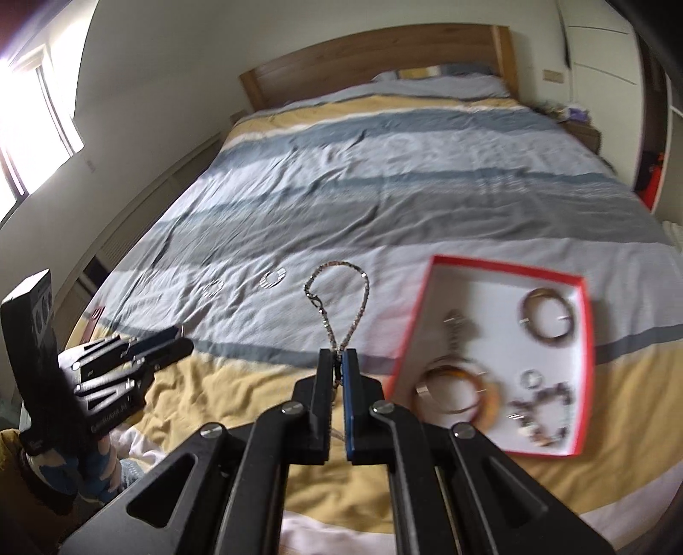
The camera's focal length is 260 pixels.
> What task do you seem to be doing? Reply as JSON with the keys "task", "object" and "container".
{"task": "sorting jewelry into a tray", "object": "beaded jewelry", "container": "red-edged tray"}
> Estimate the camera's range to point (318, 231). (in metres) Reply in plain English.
Seen from the camera, point (318, 231) lies at a depth of 0.472 m.
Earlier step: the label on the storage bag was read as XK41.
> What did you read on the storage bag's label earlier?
It read XK41
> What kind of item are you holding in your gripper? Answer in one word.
Jewelry
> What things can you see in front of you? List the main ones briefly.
Bed, striped bedding, headboard, window, red-edged tray, bracelets, bangles, two grippers
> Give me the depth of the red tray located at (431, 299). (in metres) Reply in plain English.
The red tray located at (431, 299) has a depth from the camera of 0.300 m.
